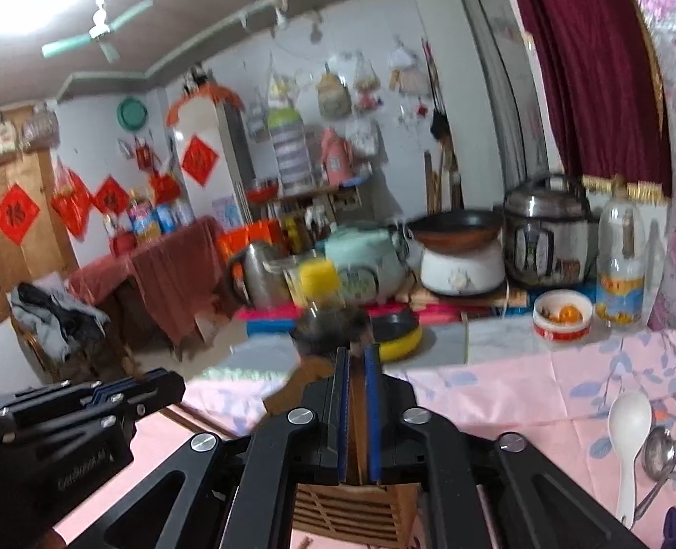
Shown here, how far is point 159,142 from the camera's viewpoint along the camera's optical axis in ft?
8.200

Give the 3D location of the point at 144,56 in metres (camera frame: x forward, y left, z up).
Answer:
(1.640, 1.586, 1.734)

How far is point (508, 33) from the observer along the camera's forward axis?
1.385 m

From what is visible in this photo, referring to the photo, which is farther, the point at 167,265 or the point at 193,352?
the point at 193,352

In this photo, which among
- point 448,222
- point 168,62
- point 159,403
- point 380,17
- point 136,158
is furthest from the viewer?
point 136,158

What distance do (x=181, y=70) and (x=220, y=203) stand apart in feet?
4.824

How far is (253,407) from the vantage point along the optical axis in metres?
0.495

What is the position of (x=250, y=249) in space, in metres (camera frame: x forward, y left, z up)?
(0.974, 0.283, 0.081)

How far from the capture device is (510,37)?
4.572 ft

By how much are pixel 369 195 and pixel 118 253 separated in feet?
5.589

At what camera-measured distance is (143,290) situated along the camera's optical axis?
1430mm

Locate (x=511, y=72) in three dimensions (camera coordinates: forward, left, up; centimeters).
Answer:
(150.0, -113.6, 136.9)

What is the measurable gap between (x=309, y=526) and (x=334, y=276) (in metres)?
0.260

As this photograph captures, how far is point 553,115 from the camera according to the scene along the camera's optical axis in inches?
24.87

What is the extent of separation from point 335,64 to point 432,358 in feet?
7.369

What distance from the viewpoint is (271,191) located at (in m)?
2.028

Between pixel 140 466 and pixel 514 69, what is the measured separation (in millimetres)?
2527

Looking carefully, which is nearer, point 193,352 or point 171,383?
point 171,383

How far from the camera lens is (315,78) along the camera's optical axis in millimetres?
2032

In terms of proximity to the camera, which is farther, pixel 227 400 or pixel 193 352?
pixel 193 352

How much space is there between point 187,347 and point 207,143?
1.529 metres

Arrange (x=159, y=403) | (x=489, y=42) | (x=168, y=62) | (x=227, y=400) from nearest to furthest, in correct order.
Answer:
(x=159, y=403) → (x=227, y=400) → (x=489, y=42) → (x=168, y=62)

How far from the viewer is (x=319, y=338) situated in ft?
0.842
